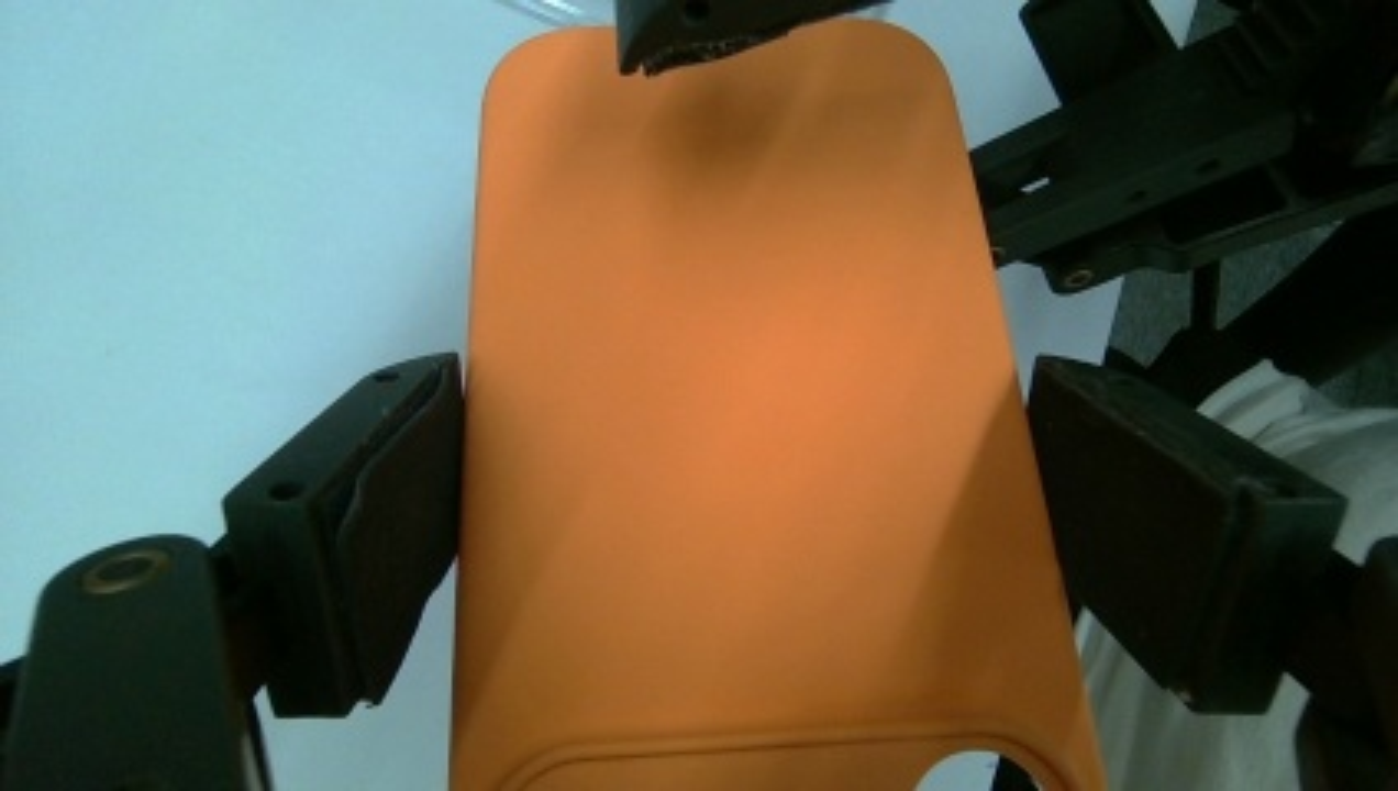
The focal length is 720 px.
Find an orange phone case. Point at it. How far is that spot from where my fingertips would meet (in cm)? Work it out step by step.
Where the fingertips would meet: pixel (762, 408), depth ≈ 11.2 cm
Orange phone case: pixel (743, 433), depth ≈ 8.6 cm
Ahead = object depth - fingertip depth = 8.6 - 11.2 = -2.6 cm
Right of the fingertips ≈ -0.5 cm
Down from the fingertips ≈ 0.3 cm
Total distance = √(ahead² + right² + down²) = √((-2.6)² + (-0.5)² + 0.3²) = 2.7 cm
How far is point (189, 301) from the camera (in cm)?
19.9
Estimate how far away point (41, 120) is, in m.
0.210
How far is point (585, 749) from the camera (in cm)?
7.5
